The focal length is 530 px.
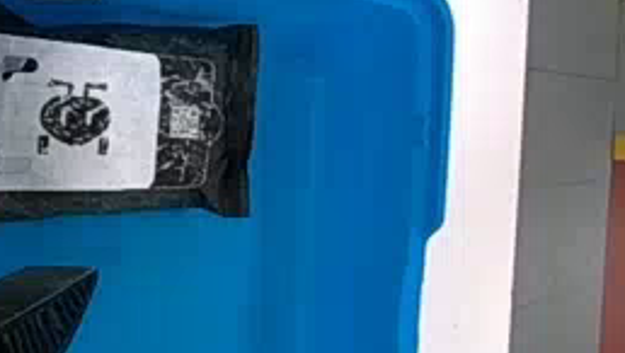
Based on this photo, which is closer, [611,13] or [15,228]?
[15,228]

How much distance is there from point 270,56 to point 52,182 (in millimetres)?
135

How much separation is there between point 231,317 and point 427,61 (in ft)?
0.579

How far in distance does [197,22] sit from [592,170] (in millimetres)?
2097

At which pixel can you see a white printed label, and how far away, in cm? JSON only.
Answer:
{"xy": [66, 117], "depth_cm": 19.2}

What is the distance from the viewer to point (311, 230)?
0.302 meters

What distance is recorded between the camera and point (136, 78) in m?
0.205

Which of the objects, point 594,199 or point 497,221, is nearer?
point 497,221

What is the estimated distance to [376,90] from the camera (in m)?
0.272

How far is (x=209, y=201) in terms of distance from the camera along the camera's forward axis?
24.1 centimetres

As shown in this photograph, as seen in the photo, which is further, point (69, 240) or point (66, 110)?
point (69, 240)

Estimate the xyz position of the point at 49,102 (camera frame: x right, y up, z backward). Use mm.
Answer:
(-97, 27, -187)

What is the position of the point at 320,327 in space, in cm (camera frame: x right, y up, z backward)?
(0.4, -8.3, -29.8)

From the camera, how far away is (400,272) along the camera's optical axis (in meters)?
0.265

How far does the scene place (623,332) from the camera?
235.1cm

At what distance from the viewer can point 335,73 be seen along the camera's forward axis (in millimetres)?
290

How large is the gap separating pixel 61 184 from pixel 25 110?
0.032 m

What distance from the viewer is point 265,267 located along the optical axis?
1.011ft
